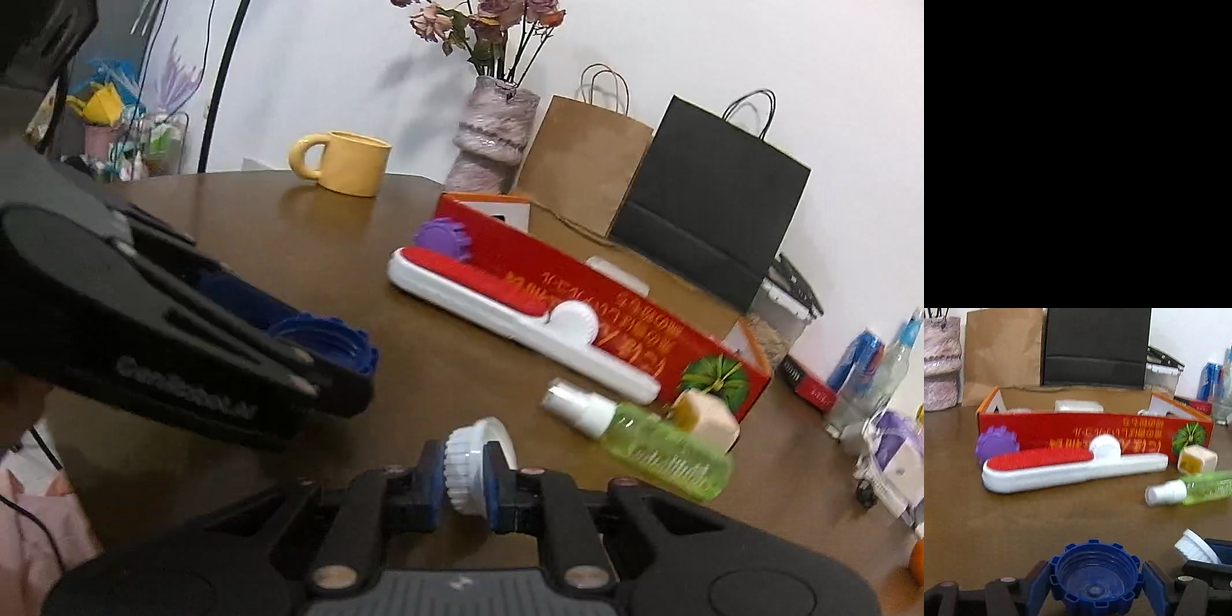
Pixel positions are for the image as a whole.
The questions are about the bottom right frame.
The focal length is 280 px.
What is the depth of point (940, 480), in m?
0.30
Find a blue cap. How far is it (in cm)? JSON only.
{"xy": [1095, 585], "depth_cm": 14.9}
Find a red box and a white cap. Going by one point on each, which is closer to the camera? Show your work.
Red box: at (1095, 428), depth ~ 34.3 cm
White cap: at (1192, 544), depth ~ 18.9 cm
Compare the depths: 18.9 < 34.3
Closer to the camera: white cap
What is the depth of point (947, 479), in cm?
30.4
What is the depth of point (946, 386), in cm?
58.3
